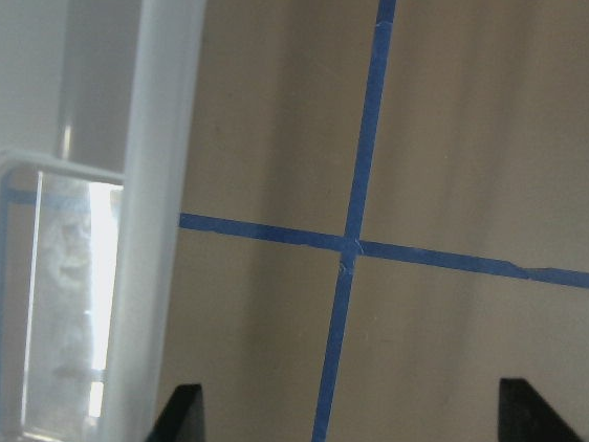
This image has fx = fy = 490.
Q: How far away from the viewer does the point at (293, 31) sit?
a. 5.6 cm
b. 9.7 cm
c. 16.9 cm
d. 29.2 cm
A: d. 29.2 cm
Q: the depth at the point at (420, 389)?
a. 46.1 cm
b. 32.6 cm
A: b. 32.6 cm
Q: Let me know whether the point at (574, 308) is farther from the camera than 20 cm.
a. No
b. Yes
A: b. Yes
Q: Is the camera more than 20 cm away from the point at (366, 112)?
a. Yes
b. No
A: a. Yes
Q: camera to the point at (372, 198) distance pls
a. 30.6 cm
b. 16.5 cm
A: a. 30.6 cm
